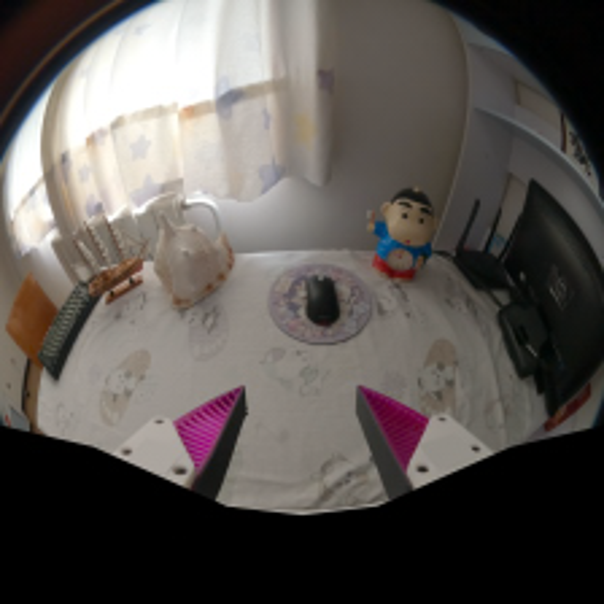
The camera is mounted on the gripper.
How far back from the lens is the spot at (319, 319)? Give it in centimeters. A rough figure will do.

46 cm

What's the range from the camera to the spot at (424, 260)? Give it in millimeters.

502 mm

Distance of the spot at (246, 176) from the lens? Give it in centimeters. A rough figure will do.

53 cm

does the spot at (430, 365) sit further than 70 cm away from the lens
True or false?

false

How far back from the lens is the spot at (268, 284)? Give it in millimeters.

538 mm

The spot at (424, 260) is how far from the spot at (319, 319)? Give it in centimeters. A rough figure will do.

29 cm

